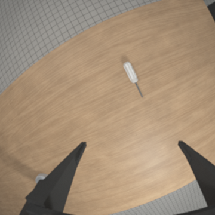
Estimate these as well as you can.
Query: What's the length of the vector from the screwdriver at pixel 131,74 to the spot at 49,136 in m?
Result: That's roughly 0.308m.
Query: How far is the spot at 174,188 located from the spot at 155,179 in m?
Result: Just about 0.117m.
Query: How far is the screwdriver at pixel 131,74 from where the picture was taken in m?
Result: I'd estimate 0.328m.
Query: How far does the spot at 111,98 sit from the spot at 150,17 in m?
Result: Best guess: 0.252m.
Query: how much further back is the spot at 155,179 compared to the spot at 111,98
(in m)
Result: 0.062m, approximately.
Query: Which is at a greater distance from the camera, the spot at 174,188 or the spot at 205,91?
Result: The spot at 174,188, I'd say.
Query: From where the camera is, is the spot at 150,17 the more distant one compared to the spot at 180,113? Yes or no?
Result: No
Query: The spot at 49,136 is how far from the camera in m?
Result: About 0.402m.
